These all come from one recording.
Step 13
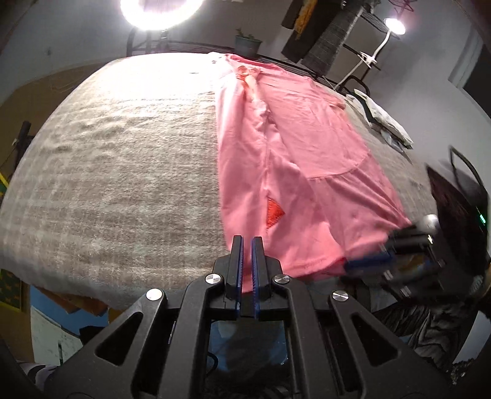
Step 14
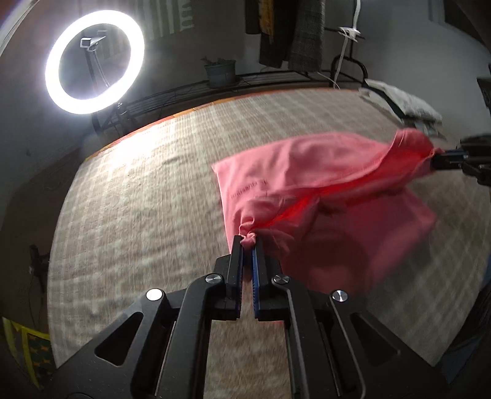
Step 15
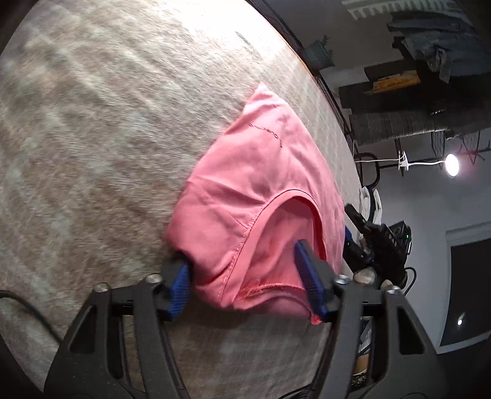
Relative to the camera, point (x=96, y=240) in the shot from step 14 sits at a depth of 21 cm.
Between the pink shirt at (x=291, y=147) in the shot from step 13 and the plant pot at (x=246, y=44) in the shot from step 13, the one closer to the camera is the pink shirt.
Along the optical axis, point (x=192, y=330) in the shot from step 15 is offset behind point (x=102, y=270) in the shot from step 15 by 3 cm.
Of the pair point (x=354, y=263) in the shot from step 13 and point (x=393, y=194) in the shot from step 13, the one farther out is point (x=393, y=194) in the shot from step 13.
